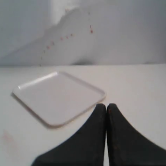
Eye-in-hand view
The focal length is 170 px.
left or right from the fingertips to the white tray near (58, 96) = Left.
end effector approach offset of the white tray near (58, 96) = 38.5 centimeters.
